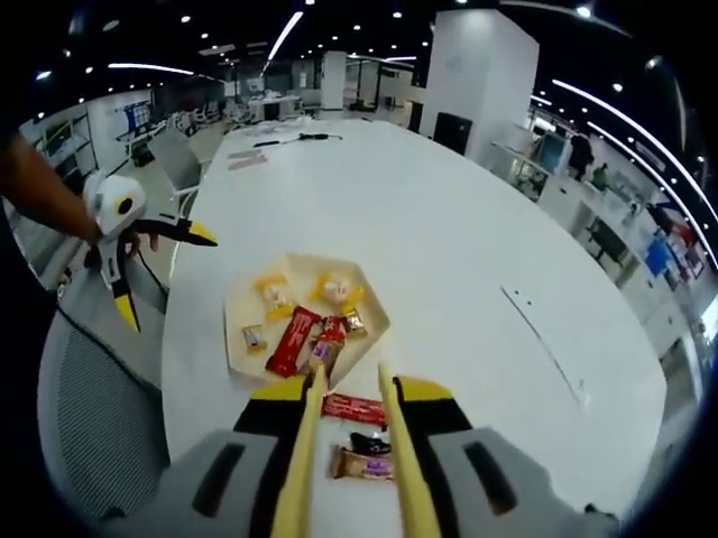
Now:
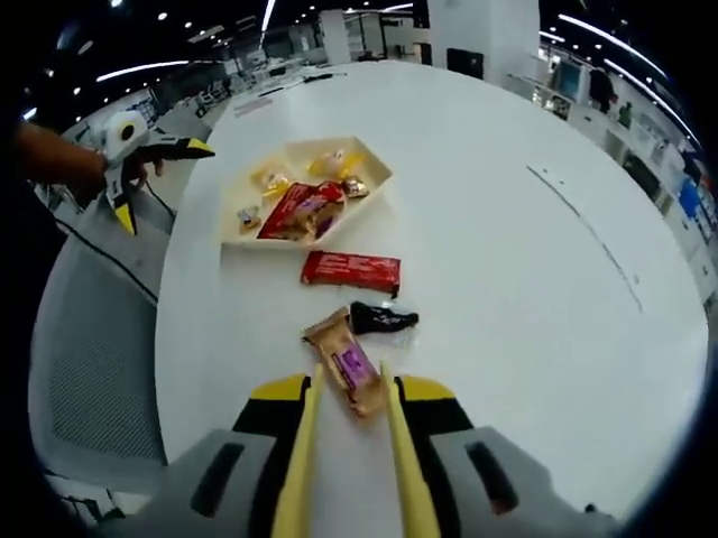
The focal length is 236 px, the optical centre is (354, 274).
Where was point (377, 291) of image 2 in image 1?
[371, 424]
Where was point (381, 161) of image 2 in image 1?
[381, 306]
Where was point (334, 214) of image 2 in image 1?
[337, 353]
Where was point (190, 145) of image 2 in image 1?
[191, 230]
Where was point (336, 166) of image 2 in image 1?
[339, 300]
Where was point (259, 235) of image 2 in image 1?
[267, 366]
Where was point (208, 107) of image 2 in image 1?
[199, 126]
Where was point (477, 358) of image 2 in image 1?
hidden
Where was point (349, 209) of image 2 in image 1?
[349, 345]
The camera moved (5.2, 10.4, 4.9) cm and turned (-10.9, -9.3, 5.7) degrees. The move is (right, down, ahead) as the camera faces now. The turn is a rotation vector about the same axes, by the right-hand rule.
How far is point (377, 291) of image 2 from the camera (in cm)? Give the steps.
Same point in image 1: (371, 424)
Lens distortion: too large to triangulate
Depth by eye ≈ 19.3 cm
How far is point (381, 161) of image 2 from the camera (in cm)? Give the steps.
Same point in image 1: (381, 306)
Lens distortion: too large to triangulate
Depth by eye ≈ 24.3 cm
